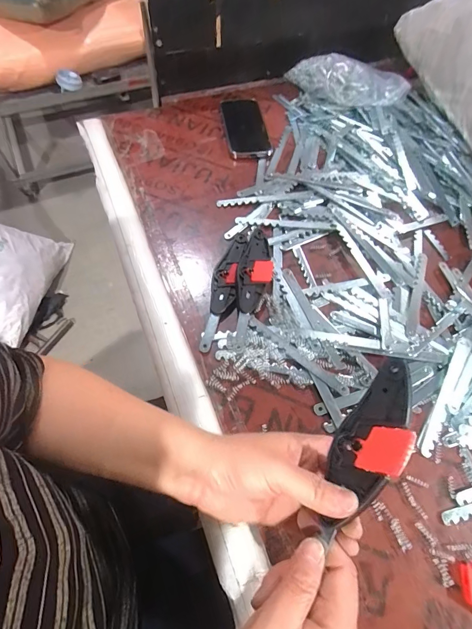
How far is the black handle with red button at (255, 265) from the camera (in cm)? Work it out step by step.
Opposite edges: (255, 228), (255, 313)
Real size ~ 11.0 cm
Size in the image = 313 - 228 = 85 px
Focal length ~ 330 px
Depth = focal length * real size / size in the image = 330 * 11.0 / 85 = 42.7 cm
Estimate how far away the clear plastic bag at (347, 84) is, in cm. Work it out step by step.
Opposite edges: (294, 67), (399, 99)
Real size ~ 20.3 cm
Size in the image = sqrt((399 - 294)**2 + (99 - 67)**2) = 110 px
Depth = focal length * real size / size in the image = 330 * 20.3 / 110 = 60.9 cm
